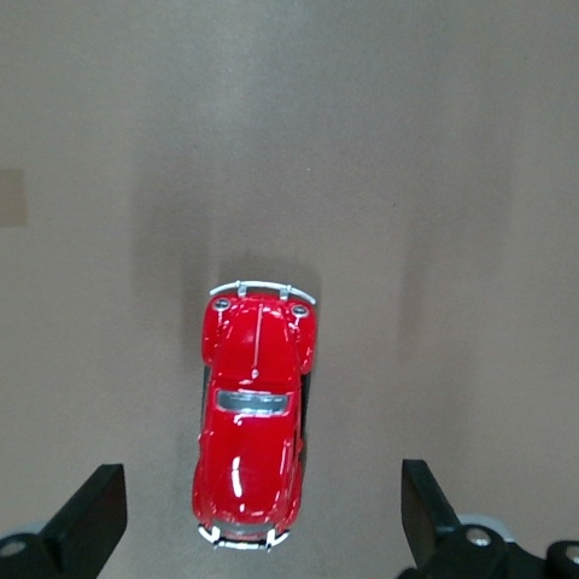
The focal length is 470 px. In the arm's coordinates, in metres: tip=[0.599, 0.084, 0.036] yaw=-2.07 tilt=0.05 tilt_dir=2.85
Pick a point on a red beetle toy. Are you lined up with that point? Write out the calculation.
Red beetle toy: pixel (252, 416)
Spot straight below the gripper: (267, 456)
Offset right in the image: about -0.005 m
Offset up in the image: about 0.015 m
Image right, in the arm's axes = (cos(yaw), sin(yaw)) = (cos(-2.07), sin(-2.07)) = (-0.479, -0.878)
Image up, in the arm's axes = (-sin(yaw), cos(yaw)) = (0.878, -0.479)
Move = offset right * image right + offset up * image up = -0.005 * (-0.479, -0.878) + 0.015 * (0.878, -0.479) = (0.016, -0.003) m
New position = tip + move = (0.599, 0.084) + (0.016, -0.003) = (0.615, 0.081) m
Length of the move = sqrt(0.016^2 + (-0.003)^2) = 0.016 m
Lined up (within 0.02 m)? 0.016 < 0.02, so yes
